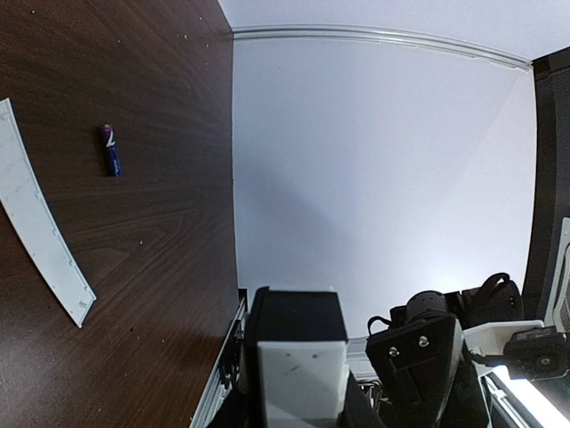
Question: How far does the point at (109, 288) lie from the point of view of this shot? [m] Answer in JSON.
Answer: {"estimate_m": 0.210}

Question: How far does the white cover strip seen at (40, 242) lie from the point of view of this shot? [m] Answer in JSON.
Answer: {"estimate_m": 0.135}

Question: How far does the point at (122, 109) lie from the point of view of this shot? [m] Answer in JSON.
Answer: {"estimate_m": 0.224}

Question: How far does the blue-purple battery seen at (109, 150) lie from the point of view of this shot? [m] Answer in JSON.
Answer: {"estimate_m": 0.202}

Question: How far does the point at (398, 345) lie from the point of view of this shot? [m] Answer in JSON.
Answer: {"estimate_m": 0.177}

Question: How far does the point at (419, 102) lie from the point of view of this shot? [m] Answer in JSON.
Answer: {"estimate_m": 0.740}

